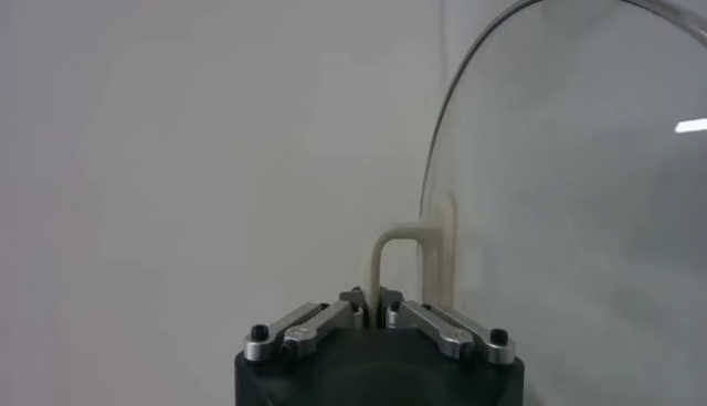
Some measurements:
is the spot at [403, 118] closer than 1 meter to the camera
yes

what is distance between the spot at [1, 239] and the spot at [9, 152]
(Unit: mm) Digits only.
133

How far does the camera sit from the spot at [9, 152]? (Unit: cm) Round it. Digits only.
54

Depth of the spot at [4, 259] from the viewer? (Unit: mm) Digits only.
550

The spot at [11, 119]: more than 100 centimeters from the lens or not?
no

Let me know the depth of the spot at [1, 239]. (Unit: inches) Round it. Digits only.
22

